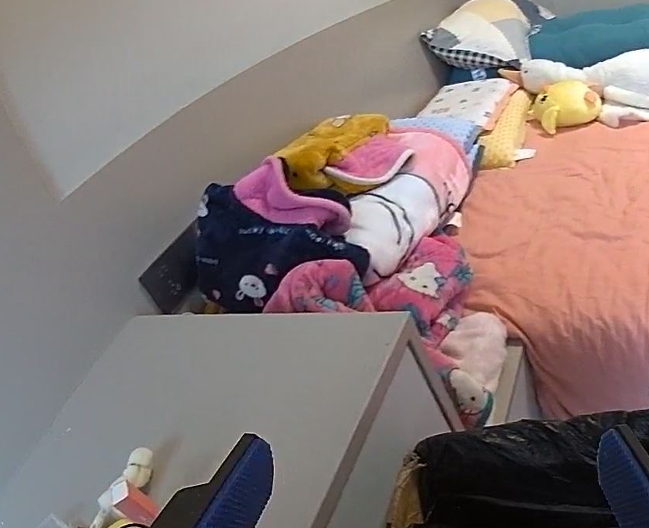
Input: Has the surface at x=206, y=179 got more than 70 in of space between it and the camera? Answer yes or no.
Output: no
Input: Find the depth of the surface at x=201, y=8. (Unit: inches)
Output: around 33.4 in
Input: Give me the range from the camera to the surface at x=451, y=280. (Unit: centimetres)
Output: around 76.5 cm
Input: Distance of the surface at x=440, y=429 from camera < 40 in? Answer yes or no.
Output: yes
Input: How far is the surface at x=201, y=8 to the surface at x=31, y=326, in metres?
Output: around 0.653 m
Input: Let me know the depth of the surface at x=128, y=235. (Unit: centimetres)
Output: around 73.0 cm
